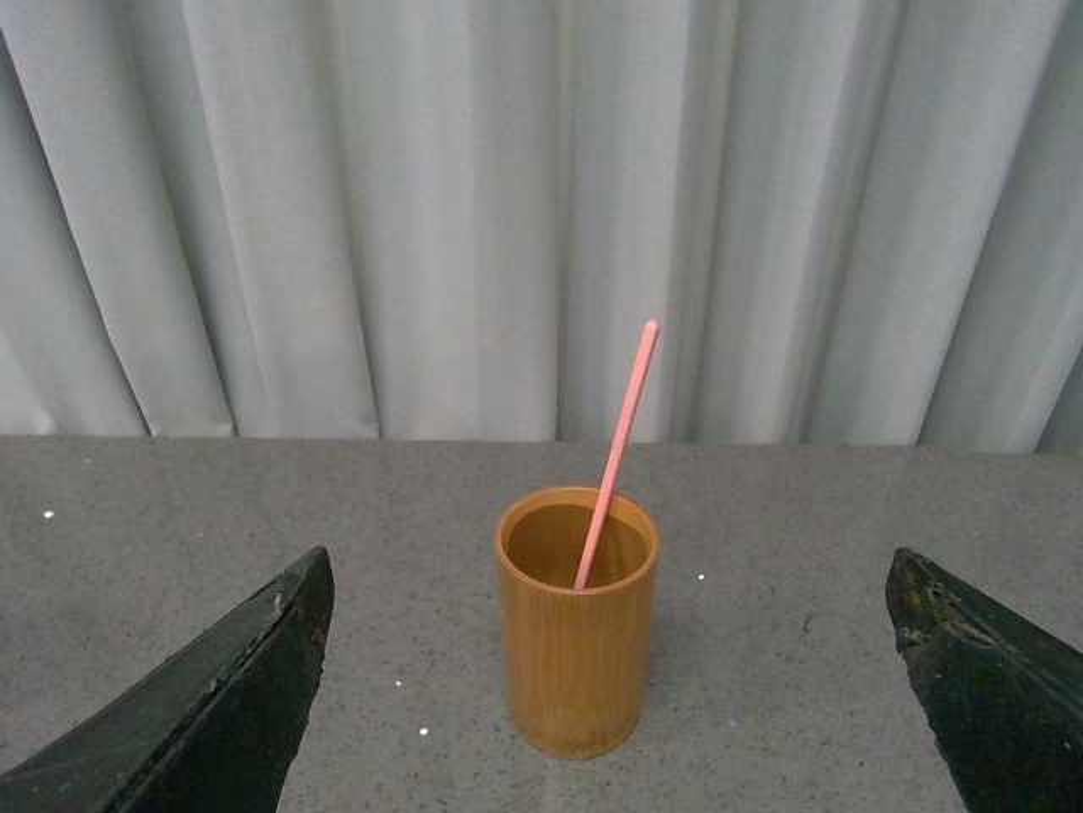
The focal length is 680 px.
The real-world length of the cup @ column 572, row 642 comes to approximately 14.9 cm.
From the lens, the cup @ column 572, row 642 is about 32.3 cm away.
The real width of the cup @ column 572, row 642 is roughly 7.4 cm.
